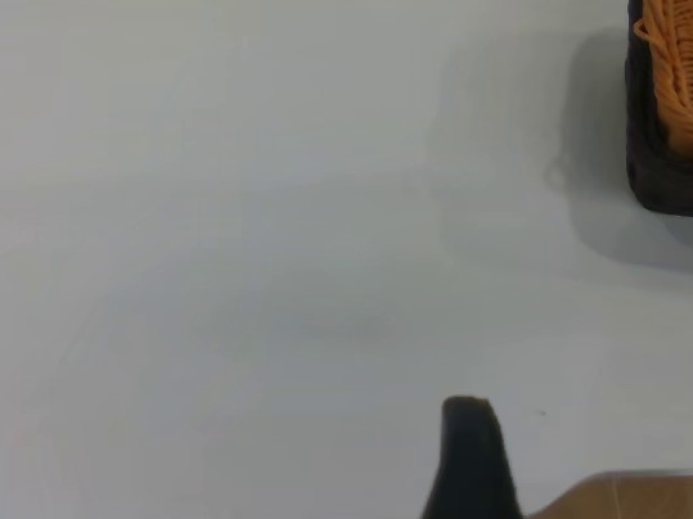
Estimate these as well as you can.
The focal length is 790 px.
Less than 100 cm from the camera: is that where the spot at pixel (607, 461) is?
yes
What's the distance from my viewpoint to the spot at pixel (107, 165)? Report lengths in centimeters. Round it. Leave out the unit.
56
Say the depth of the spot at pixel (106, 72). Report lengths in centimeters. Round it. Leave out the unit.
60
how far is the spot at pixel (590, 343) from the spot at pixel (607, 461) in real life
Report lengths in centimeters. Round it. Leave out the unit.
7
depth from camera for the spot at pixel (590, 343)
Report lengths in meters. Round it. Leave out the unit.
0.50
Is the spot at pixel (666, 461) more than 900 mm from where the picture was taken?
no
